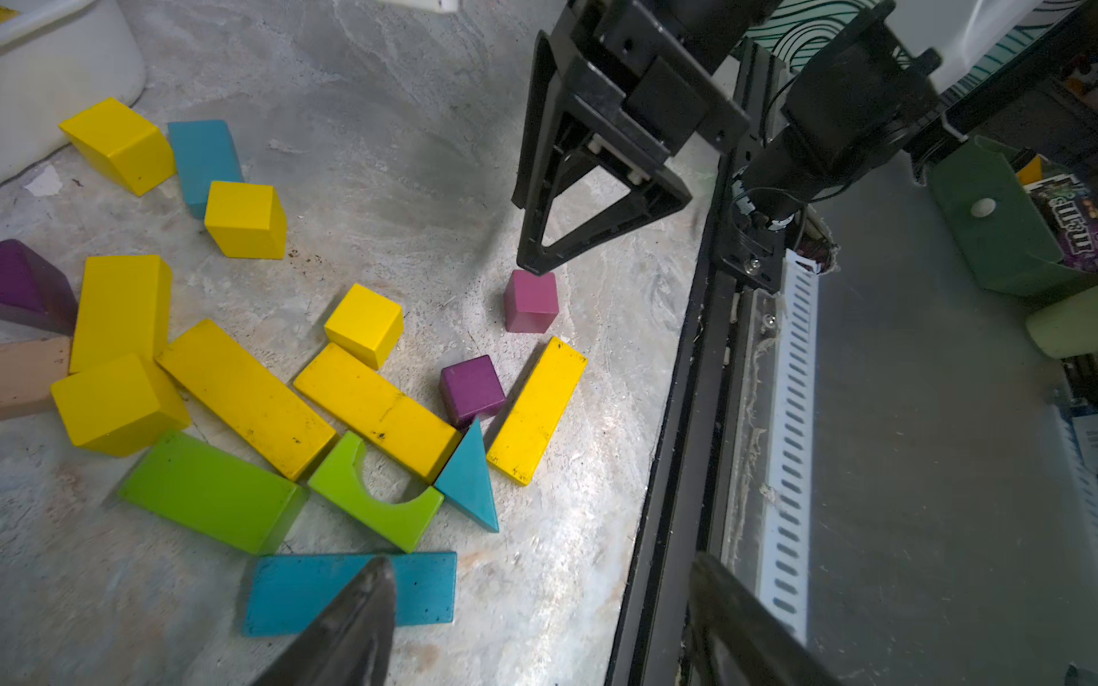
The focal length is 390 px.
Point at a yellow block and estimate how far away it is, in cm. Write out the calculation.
Position in the image: (123, 146)
Endpoints: (94, 168), (148, 122)
Apparent size = √((148 - 94)² + (168 - 122)²) = 71 px
True size ≈ 3.9 cm
Depth = focal length × true size / apparent size = 390 × 3.9 / 71 = 21.4 cm
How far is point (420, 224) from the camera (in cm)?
27.7
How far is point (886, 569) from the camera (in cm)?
28.3
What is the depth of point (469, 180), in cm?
30.5
